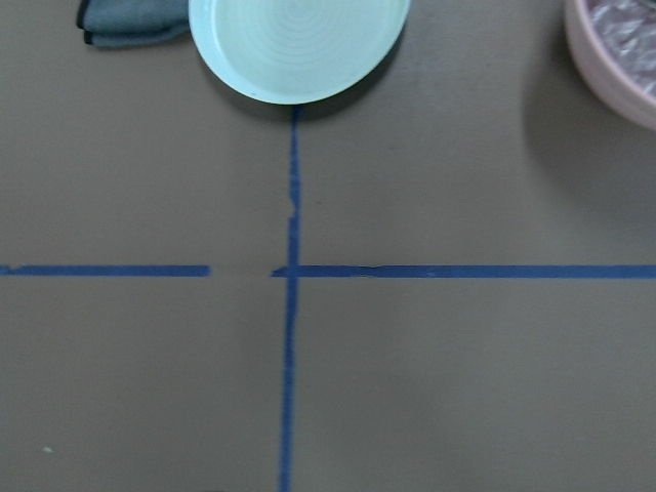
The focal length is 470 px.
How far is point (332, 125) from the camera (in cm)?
39.9
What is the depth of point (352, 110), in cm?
39.7
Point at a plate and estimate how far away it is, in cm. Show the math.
Position in the image: (281, 51)
Opposite edges: (199, 52), (387, 52)
Size in the image = 387 - 199 = 188 px
True size: about 16.1 cm
Depth = focal length * true size / size in the image = 470 * 16.1 / 188 = 40.3 cm
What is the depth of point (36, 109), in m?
0.444
